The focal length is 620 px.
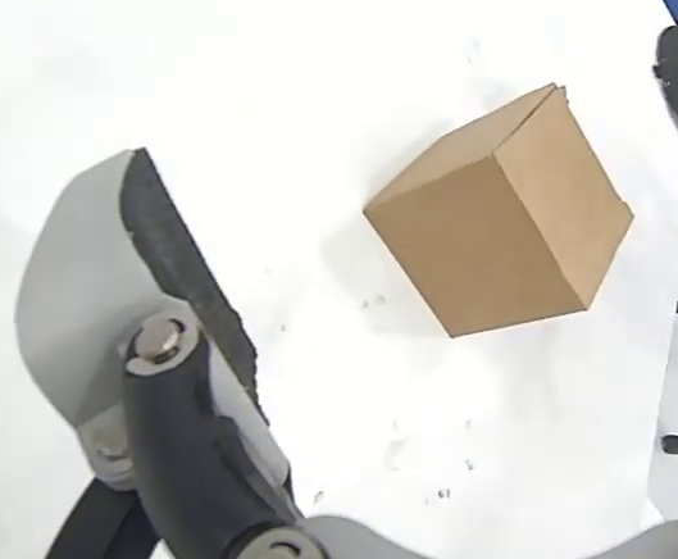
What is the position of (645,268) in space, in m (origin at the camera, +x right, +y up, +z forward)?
(0.239, 0.004, 0.455)

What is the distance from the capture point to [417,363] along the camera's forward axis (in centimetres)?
29.5

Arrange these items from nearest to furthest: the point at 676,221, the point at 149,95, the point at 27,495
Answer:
the point at 27,495 < the point at 149,95 < the point at 676,221

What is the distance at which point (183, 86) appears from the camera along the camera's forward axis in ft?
0.820

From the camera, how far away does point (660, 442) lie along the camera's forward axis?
1.686 meters

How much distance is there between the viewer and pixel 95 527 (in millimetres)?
89

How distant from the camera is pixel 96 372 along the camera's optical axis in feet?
0.284

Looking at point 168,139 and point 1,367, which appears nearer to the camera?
point 1,367

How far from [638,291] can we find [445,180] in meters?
0.267

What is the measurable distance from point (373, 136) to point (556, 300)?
0.398ft

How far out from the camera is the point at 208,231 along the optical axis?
0.801 ft

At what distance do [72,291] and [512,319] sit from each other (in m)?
0.223

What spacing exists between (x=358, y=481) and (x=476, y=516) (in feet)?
0.237

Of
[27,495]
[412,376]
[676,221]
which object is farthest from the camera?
[676,221]

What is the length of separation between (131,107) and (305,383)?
0.398 feet

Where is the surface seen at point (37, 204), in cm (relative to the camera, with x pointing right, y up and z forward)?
(-9.1, 2.4, 21.1)

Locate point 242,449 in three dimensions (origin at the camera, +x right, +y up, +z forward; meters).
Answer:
(-0.010, -0.019, 0.079)

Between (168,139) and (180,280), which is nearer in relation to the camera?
(180,280)

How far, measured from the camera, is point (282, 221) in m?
0.266

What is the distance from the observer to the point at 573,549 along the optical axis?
1.099 feet

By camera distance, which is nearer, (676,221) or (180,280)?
(180,280)

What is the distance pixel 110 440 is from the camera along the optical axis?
0.086 metres

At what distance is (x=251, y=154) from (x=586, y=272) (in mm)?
151
